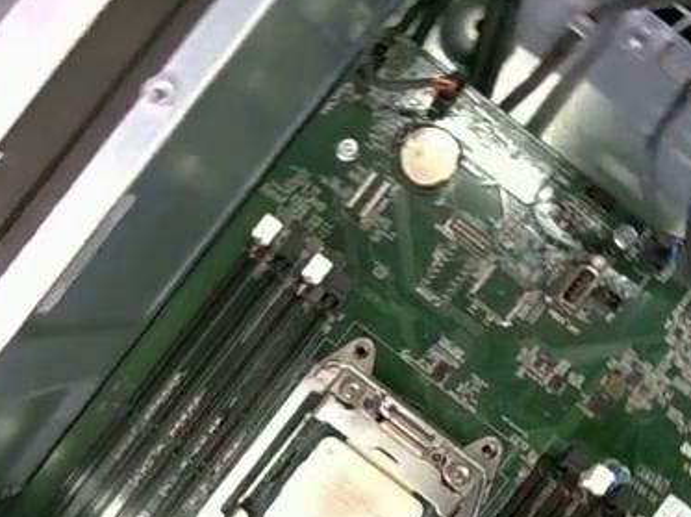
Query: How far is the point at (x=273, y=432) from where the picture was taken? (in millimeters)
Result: Approx. 247 mm
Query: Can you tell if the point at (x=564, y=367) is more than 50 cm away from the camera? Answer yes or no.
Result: No
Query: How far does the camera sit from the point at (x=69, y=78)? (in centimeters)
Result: Approx. 10.3 cm
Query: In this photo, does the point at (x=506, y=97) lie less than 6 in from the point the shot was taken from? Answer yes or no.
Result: No
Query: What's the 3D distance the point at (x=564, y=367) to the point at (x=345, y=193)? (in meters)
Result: Approx. 0.097 m
